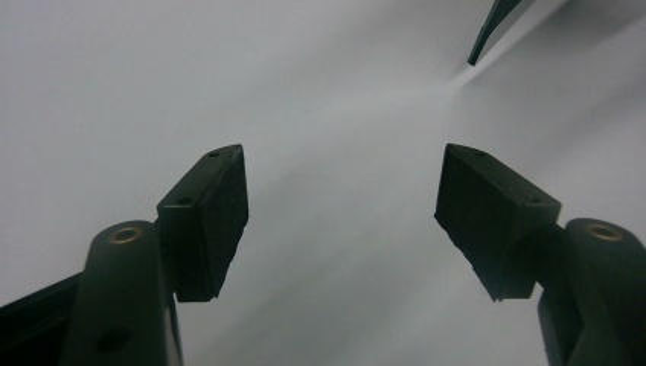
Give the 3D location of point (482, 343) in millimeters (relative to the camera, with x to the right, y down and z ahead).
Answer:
(72, 73, 150)

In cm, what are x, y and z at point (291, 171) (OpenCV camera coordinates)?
(-1.8, -0.7, 18.5)

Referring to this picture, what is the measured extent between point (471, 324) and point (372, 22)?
205 millimetres

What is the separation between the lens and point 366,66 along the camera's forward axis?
0.724 ft

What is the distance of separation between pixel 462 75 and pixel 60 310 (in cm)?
23.3

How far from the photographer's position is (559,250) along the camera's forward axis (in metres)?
0.070

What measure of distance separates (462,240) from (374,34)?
0.184m

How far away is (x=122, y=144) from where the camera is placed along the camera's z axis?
190mm

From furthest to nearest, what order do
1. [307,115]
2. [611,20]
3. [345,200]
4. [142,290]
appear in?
[611,20] → [307,115] → [345,200] → [142,290]

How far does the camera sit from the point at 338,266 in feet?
0.535

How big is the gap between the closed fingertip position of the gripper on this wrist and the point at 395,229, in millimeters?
78

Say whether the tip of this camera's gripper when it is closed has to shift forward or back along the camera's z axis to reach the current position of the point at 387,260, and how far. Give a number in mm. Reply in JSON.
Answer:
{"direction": "forward", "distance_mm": 57}

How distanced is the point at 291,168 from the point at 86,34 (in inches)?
7.06

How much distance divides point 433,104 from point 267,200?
4.71 inches

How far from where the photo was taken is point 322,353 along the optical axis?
0.481 feet

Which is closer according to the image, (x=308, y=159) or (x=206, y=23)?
(x=308, y=159)

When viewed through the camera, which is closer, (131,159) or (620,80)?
(131,159)

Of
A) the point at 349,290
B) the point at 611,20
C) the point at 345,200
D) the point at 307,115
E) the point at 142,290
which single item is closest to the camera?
the point at 142,290

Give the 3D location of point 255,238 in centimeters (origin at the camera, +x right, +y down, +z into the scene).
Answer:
(-3.5, 2.8, 16.8)

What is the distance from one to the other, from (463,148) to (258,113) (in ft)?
0.441

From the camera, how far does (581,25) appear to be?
24.5cm

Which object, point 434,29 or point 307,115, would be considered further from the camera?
point 434,29

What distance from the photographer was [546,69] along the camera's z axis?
0.225m

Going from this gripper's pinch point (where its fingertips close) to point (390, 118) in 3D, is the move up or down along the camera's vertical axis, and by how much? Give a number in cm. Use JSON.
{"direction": "up", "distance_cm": 3.5}

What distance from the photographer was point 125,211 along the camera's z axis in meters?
0.172

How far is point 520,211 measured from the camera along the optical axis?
74 millimetres

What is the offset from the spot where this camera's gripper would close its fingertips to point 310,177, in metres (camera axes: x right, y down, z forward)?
(-0.012, 0.002, 0.076)
